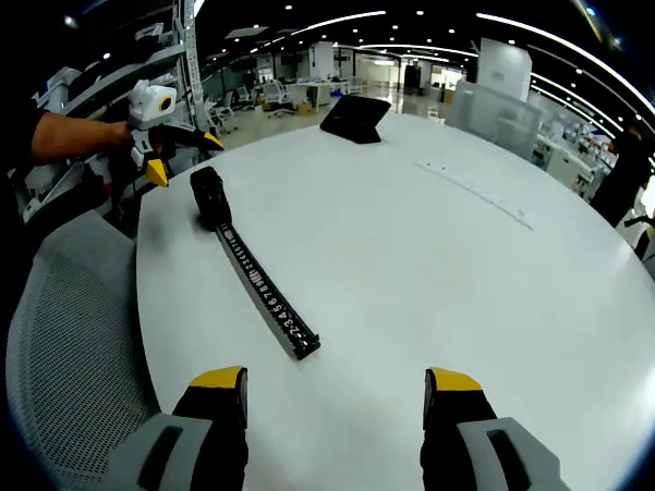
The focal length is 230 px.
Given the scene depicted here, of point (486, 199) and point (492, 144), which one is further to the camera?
point (492, 144)

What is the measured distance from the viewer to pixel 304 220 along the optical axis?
32.8cm

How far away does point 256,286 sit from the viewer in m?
0.23

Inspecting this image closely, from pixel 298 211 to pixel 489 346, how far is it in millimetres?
307

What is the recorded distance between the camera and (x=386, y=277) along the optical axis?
24.6 centimetres

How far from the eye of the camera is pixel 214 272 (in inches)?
10.43

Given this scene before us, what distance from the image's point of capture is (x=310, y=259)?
27.1 centimetres

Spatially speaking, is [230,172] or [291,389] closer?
[291,389]

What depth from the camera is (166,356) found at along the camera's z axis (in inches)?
7.05

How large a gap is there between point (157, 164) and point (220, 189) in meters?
0.11

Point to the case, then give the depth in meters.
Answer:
[210, 192], 0.309 meters

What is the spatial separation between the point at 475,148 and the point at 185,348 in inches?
33.17

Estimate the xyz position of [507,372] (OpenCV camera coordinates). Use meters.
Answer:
(0.173, 0.122, 0.147)

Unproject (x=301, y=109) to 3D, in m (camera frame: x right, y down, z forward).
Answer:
(-0.476, -2.387, 3.526)

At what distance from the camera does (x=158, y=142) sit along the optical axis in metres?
0.30

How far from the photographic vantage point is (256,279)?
0.24 meters

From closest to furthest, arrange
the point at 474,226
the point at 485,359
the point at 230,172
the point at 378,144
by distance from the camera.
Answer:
the point at 485,359, the point at 474,226, the point at 230,172, the point at 378,144

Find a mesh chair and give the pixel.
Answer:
(61, 340)

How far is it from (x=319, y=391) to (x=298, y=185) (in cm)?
33.5

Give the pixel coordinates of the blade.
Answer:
(263,290)
